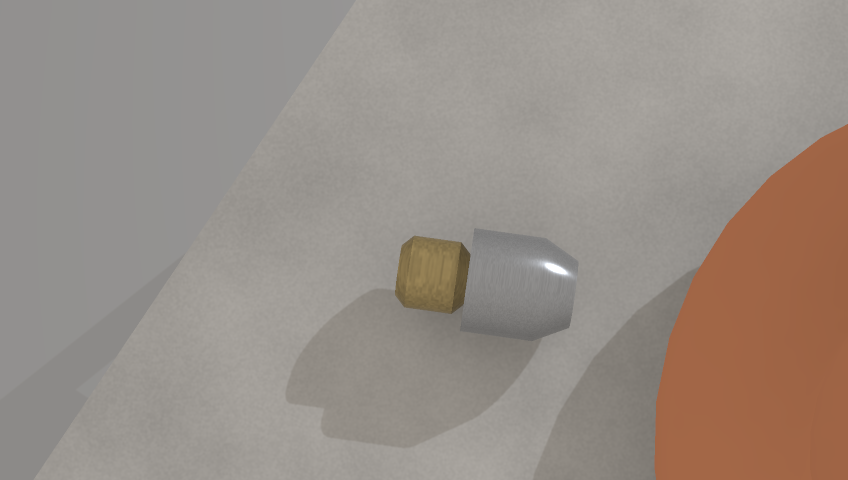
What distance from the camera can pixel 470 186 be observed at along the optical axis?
1.642 feet

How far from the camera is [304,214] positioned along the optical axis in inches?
19.65

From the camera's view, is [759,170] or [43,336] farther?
[43,336]

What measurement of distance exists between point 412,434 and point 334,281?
3.5cm

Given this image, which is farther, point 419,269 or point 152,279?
point 152,279

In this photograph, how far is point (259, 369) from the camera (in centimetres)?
49.3

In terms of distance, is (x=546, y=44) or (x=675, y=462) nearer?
(x=675, y=462)

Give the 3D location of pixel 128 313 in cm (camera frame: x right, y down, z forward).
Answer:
(-9.6, 2.4, 78.5)

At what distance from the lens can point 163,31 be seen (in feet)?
2.635

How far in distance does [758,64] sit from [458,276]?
0.268 ft

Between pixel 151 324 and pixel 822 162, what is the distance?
5.52 inches

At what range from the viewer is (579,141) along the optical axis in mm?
502

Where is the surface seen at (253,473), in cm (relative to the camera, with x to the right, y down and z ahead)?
(-3.5, 4.7, 48.9)

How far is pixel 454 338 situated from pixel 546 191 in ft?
0.119

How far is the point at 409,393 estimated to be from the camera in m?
0.492

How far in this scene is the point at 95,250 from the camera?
2.588 ft

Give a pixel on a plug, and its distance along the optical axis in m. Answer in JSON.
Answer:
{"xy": [491, 283], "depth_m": 0.475}

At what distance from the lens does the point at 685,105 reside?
504mm
